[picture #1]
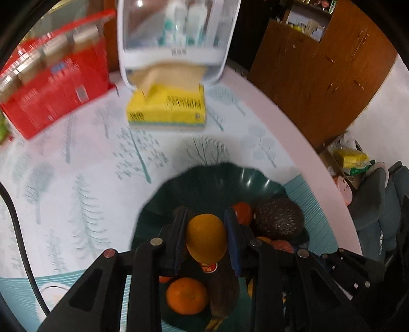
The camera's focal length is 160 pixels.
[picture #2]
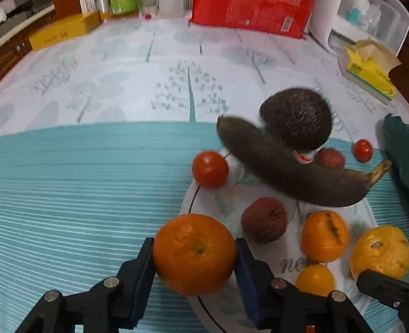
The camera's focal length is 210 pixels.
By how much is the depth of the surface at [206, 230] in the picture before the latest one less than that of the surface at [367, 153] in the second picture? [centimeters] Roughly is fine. 9
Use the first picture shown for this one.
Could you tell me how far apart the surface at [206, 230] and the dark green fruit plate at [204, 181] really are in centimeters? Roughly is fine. 12
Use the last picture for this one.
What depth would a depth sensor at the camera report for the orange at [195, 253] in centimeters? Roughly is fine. 9
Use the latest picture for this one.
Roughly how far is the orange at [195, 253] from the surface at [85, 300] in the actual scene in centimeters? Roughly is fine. 5
